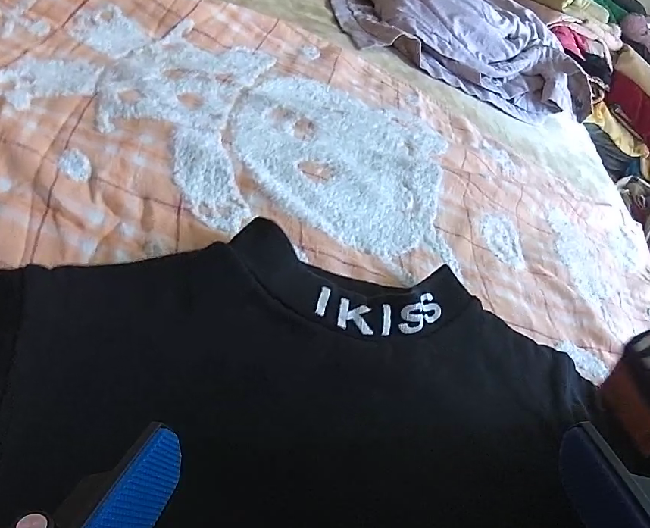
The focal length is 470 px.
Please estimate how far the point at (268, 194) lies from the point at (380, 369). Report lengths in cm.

13

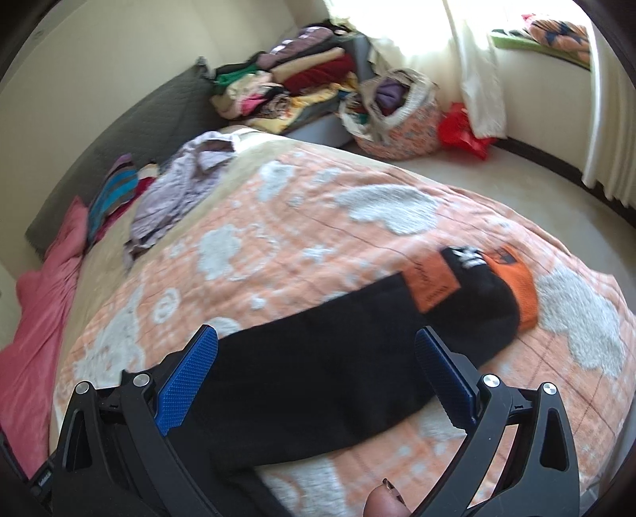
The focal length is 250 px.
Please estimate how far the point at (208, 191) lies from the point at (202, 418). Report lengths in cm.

60

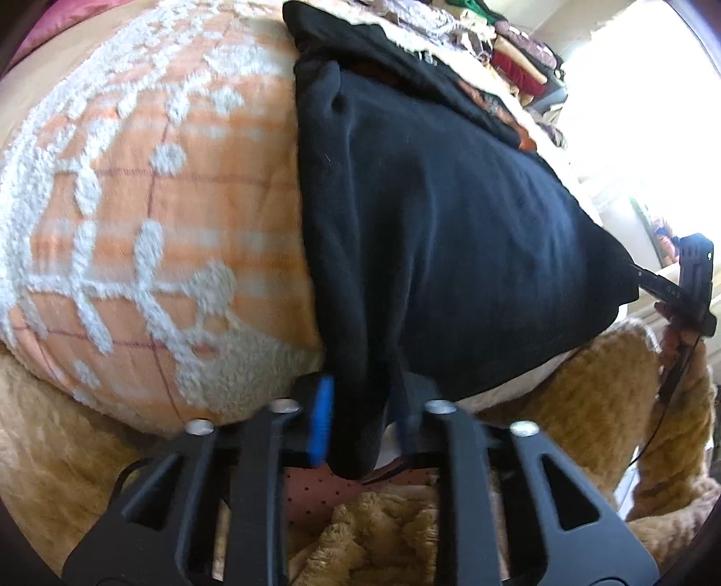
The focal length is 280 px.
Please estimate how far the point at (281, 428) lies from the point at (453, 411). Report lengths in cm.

5

